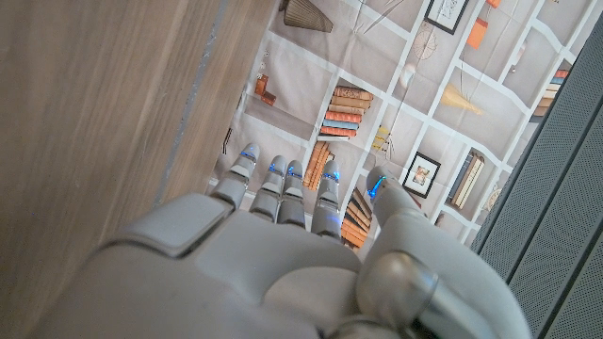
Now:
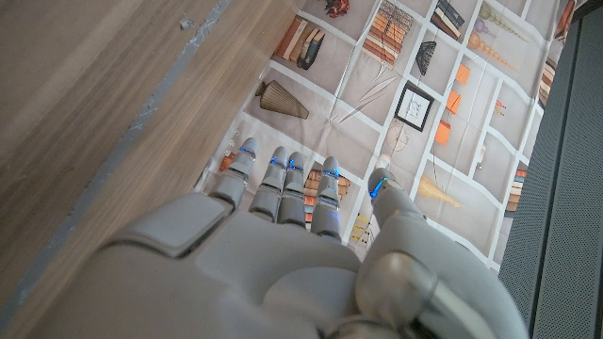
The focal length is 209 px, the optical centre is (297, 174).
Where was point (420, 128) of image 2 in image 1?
[452, 30]
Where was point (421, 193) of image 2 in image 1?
[444, 102]
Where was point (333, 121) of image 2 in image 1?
[357, 32]
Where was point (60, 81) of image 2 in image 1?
[174, 22]
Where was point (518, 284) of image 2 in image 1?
[535, 191]
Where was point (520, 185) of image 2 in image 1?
[557, 87]
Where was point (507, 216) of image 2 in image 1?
[532, 121]
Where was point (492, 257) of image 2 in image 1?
[506, 160]
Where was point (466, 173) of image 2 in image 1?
[496, 78]
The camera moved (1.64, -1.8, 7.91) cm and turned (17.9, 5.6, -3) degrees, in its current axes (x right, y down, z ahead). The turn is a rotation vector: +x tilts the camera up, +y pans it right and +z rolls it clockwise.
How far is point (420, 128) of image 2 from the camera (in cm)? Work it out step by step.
Same point in image 1: (452, 30)
Lens distortion: small, but non-square pixels can throw off triangulation
Depth ≈ 56.0 cm
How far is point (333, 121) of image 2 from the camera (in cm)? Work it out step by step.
Same point in image 1: (357, 32)
Lens distortion: small, but non-square pixels can throw off triangulation
Depth ≈ 50.6 cm
